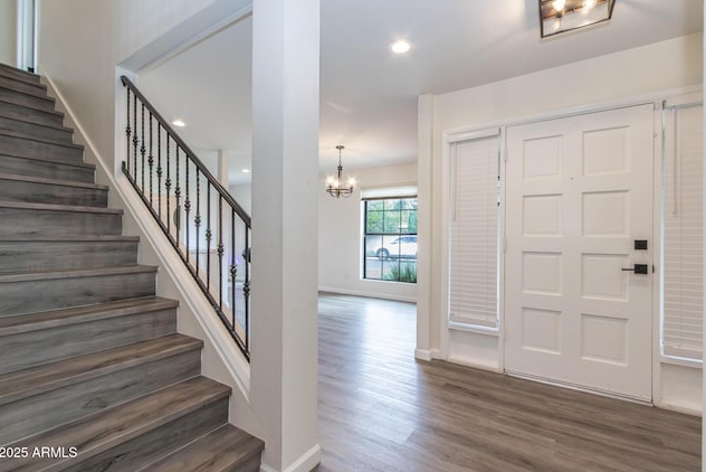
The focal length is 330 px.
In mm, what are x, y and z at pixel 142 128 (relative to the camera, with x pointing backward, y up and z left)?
(-2488, 822, 1605)

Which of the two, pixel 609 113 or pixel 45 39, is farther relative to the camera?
pixel 45 39

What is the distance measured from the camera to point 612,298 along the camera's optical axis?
2.48 meters

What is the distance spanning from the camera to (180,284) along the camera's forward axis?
195cm

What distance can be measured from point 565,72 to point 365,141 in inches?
106

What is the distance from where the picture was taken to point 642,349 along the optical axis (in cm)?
236

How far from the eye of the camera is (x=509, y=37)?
2.27 m

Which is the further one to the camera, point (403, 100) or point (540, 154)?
point (403, 100)

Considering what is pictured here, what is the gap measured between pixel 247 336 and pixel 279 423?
18.5 inches

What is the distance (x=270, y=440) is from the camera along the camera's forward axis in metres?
1.49

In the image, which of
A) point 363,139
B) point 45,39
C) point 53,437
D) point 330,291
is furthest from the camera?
point 330,291

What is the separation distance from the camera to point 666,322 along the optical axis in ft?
7.51

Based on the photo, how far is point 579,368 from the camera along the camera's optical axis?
2.58 meters

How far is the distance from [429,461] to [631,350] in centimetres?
182

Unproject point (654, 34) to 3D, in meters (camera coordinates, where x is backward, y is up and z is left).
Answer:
(-2.21, 1.37, -2.05)

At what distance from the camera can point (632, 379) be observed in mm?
2399

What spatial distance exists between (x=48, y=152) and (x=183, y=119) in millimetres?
1849

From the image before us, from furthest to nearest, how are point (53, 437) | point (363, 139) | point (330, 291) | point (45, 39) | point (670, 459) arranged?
point (330, 291), point (363, 139), point (45, 39), point (670, 459), point (53, 437)

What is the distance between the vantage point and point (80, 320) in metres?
1.54

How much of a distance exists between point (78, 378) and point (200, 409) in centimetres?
50

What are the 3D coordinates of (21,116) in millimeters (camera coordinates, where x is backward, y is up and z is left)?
(-2540, 925, 2574)

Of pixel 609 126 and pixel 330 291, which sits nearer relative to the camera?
pixel 609 126

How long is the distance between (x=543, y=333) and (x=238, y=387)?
2.44 m
